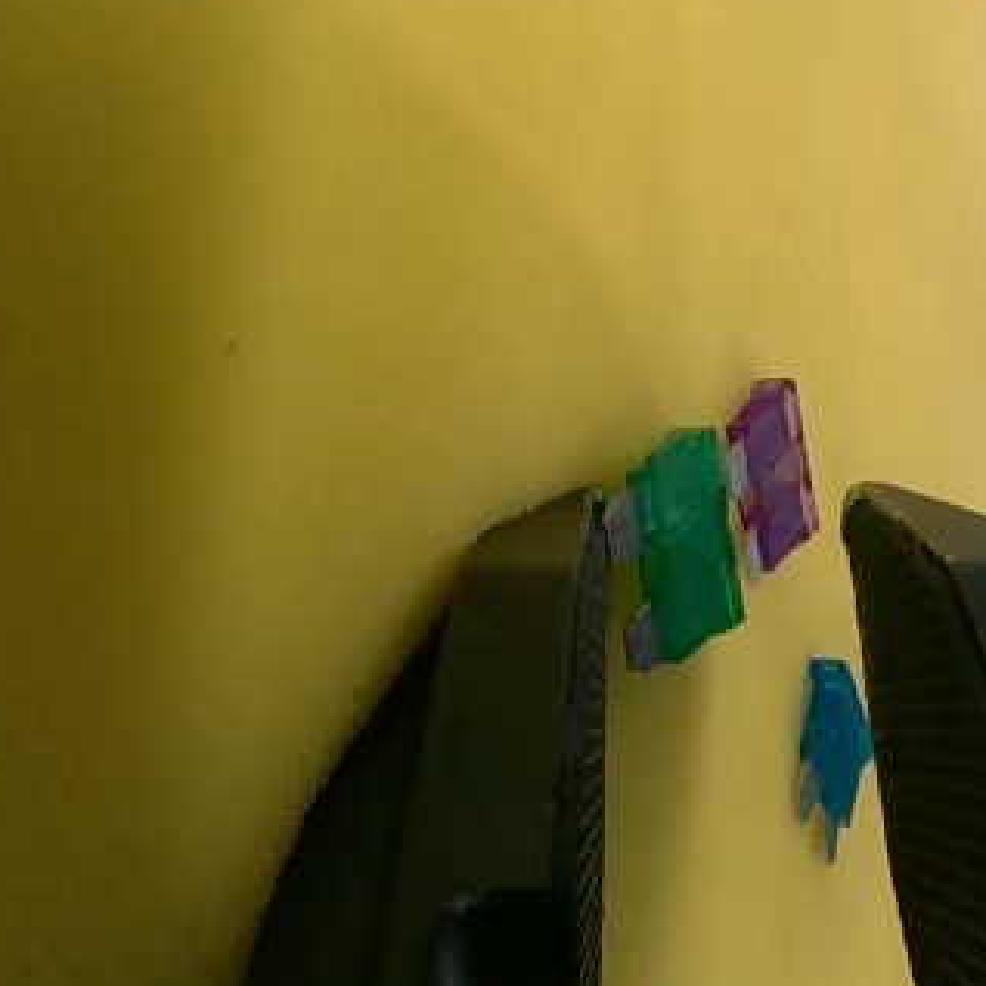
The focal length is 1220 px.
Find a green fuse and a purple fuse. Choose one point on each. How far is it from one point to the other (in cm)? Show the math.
Green fuse: at (668, 525), depth ≈ 10.3 cm
Purple fuse: at (770, 479), depth ≈ 13.9 cm
Gap in the image plane ≈ 1.4 cm
Depth gap = 13.9 - 10.3 = 3.6 cm
Distance = sqrt(gap in the image plane^2 + depth gap^2) = sqrt(1.4^2 + 3.6^2) = 3.9 cm
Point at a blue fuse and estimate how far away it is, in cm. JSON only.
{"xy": [838, 748], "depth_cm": 15.8}
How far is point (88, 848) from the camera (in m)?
0.057
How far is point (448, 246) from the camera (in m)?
0.088
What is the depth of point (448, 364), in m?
0.087
